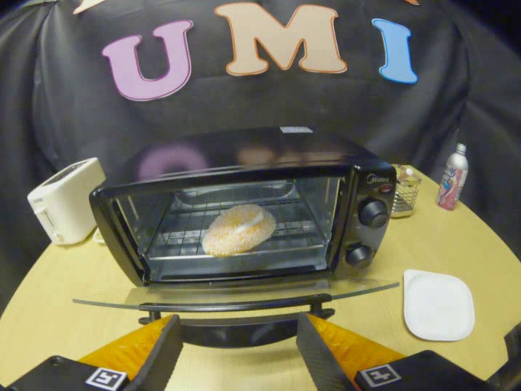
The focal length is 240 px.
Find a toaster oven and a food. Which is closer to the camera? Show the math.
Toaster oven: pixel (292, 170), depth ≈ 21.7 cm
Food: pixel (243, 226), depth ≈ 26.9 cm
Comparison: 21.7 < 26.9
Closer to the camera: toaster oven
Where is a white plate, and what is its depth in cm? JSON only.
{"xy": [437, 293], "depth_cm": 26.4}
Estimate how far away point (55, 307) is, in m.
0.300
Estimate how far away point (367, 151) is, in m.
0.256
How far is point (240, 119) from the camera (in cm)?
62.3
